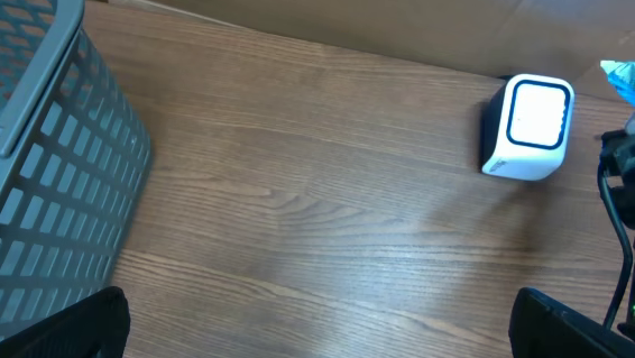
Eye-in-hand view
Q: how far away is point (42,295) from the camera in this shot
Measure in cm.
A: 31.8cm
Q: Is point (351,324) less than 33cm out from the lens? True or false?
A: False
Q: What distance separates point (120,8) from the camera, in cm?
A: 60.5cm
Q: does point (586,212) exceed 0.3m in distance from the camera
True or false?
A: True
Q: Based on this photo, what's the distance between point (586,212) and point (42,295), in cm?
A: 65.5cm
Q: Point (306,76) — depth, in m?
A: 0.570m
